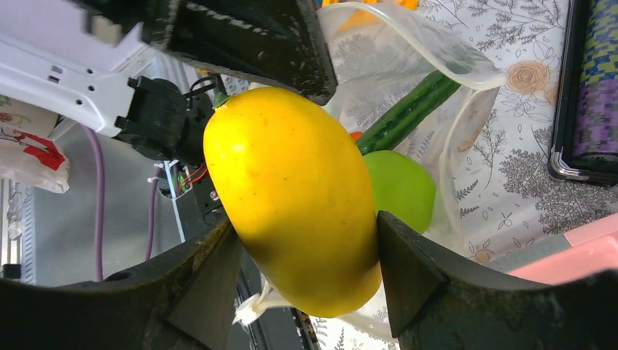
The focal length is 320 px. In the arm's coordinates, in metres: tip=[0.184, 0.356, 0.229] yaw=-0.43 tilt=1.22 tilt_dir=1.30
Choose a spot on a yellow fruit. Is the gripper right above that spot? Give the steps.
Yellow fruit: pixel (288, 170)
Where the gripper would land: (310, 217)
Gap right in the picture ≈ 0.012 m, ignoring height (the point only appears left of the landing spot because of the viewpoint)
Gap up in the picture ≈ 0.007 m
Picture right, in the arm's axes = (cos(yaw), sin(yaw)) = (cos(-0.43), sin(-0.43)) = (0.909, -0.417)
Picture up, in the arm's axes = (-sin(yaw), cos(yaw)) = (0.417, 0.909)
Move = gap right * picture right + gap up * picture up = 0.012 * (0.909, -0.417) + 0.007 * (0.417, 0.909) = (0.014, 0.001) m
Target = tip + move = (0.184, 0.356) + (0.014, 0.001) = (0.198, 0.357) m
Distance to move = sqrt(0.014^2 + 0.001^2) = 0.014 m
Lined up (within 0.02 m)? 0.014 < 0.02, so yes
